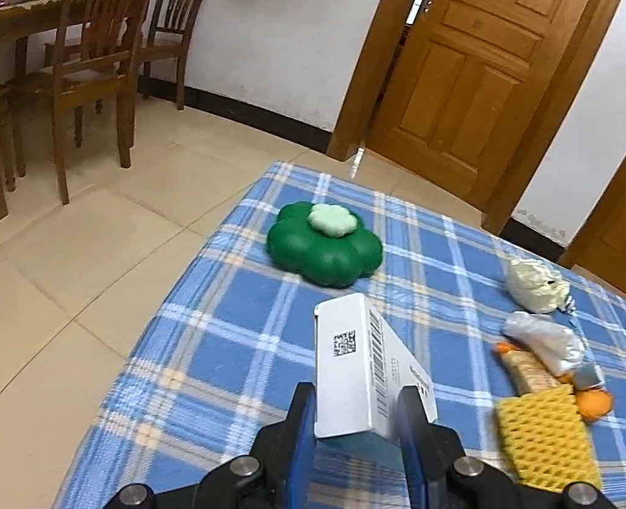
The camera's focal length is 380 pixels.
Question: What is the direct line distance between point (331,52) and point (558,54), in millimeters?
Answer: Somewhere around 1109 millimeters.

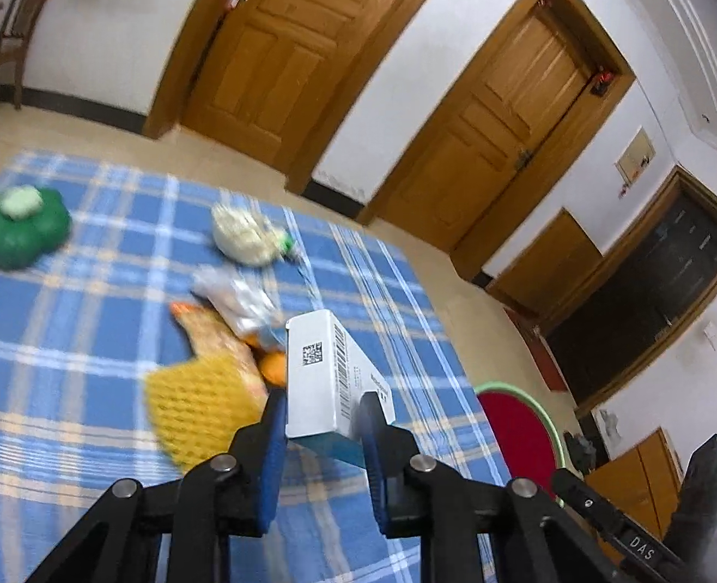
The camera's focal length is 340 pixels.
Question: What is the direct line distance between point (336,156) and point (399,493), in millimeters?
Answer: Somewhere around 1777 millimeters.

